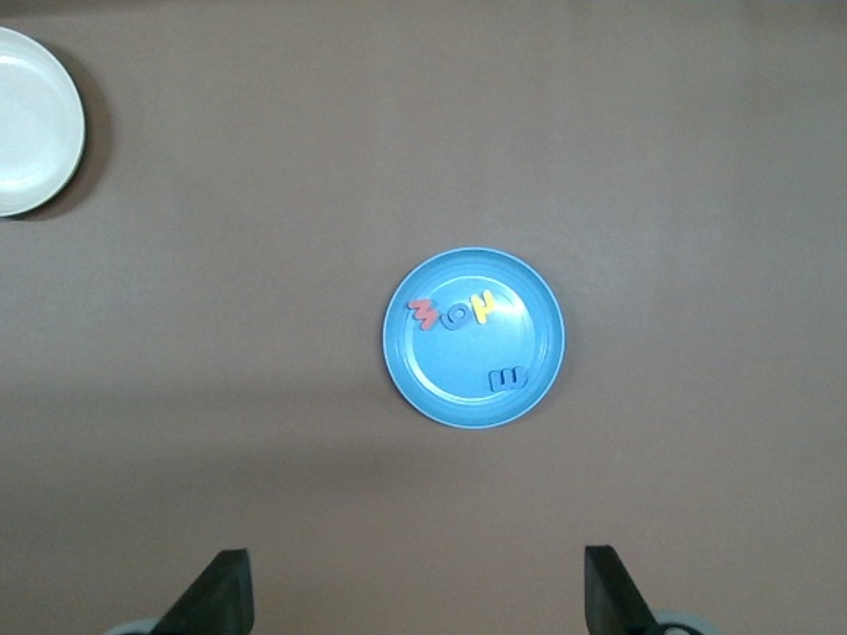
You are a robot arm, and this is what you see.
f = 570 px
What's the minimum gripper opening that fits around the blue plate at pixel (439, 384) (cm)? 19.8
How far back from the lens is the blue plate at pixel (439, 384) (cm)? 63.3
